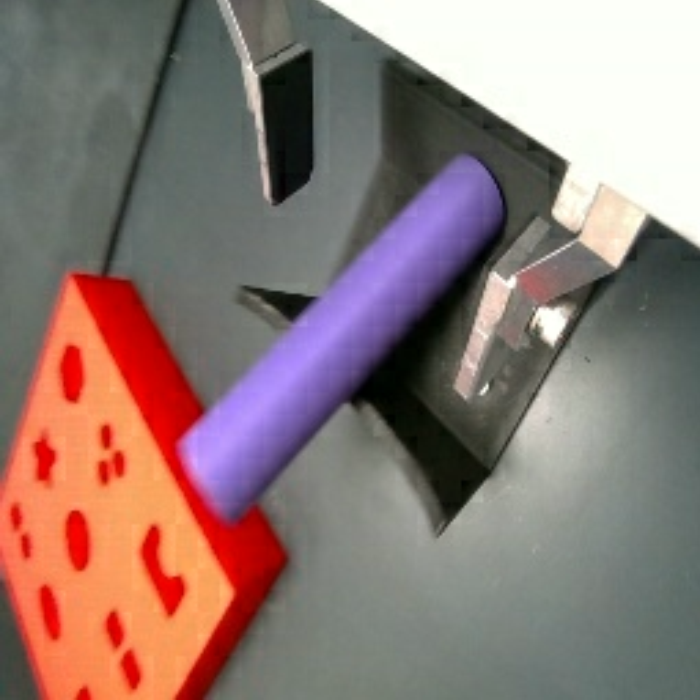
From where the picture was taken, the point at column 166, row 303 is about 342mm away.
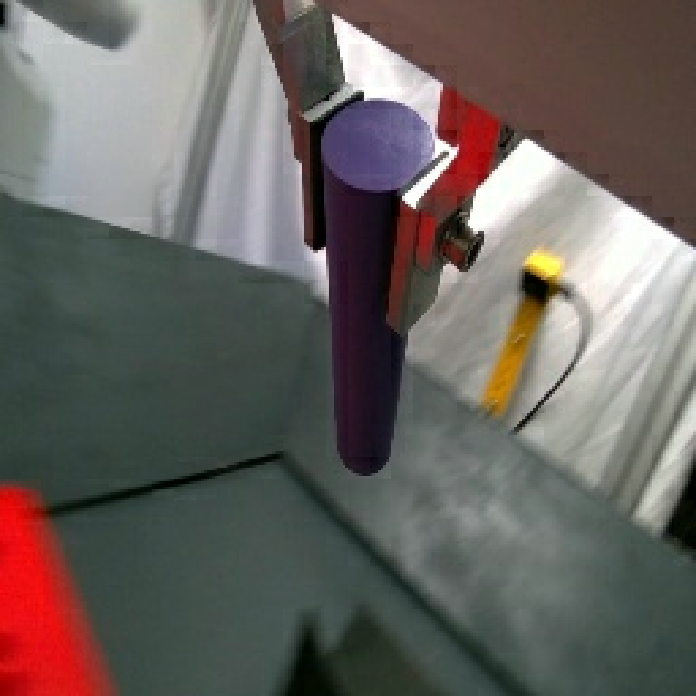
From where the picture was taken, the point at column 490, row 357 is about 662mm away.
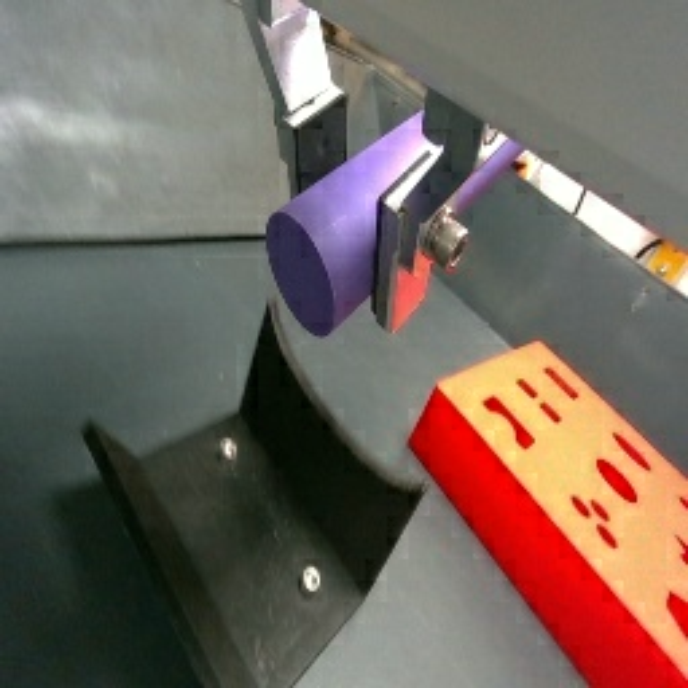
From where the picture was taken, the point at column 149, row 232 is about 367mm away.
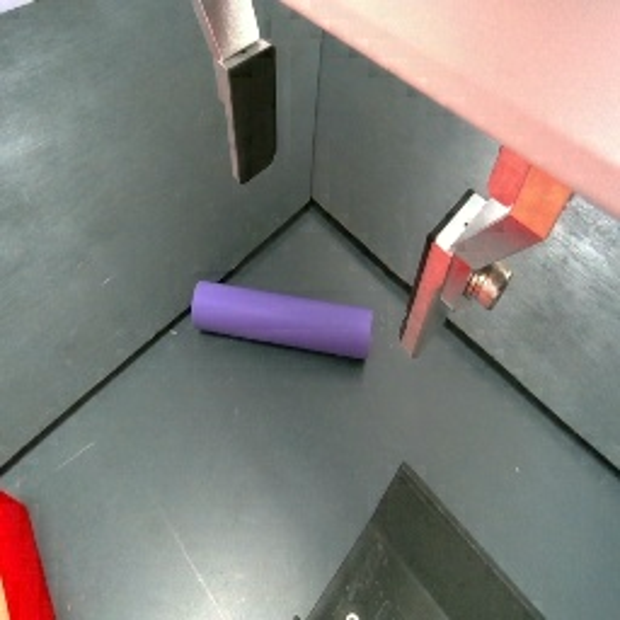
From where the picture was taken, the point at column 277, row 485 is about 278mm away.
